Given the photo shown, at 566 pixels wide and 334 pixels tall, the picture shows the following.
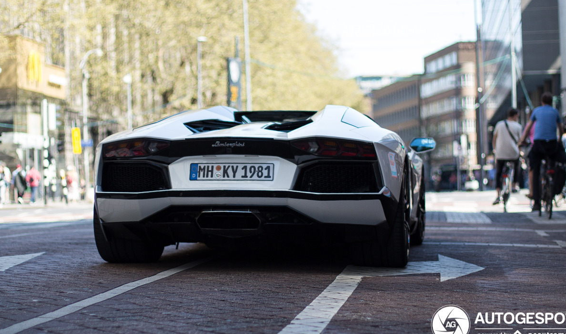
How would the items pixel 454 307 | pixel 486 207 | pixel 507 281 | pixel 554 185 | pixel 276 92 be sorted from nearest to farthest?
pixel 454 307, pixel 507 281, pixel 554 185, pixel 486 207, pixel 276 92

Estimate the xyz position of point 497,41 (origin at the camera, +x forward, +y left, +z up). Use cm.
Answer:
(5254, -1399, 817)

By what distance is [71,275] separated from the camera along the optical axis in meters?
5.42

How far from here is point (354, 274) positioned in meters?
5.41

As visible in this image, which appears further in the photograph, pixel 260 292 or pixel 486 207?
pixel 486 207

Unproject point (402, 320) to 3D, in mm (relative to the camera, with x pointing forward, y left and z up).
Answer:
(3785, -561, -725)

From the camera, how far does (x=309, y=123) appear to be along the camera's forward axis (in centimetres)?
550

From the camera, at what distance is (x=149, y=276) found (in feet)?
17.4

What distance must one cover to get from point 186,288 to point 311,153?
1.15 m

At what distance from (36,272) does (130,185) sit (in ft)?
3.27

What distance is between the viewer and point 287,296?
446 cm

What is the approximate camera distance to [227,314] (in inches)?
154

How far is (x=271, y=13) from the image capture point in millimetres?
43066

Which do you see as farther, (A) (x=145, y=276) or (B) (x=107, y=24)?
(B) (x=107, y=24)

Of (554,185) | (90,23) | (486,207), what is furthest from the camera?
(90,23)

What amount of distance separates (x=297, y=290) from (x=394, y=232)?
1.07 m

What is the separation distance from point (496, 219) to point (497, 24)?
41857 millimetres

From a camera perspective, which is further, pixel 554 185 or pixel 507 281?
pixel 554 185

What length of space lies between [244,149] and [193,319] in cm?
163

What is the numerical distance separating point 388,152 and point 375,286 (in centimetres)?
95

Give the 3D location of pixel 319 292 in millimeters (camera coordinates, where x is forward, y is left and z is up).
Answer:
(4619, -208, -723)

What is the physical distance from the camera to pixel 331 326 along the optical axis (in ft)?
11.8

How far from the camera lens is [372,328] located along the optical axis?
142 inches
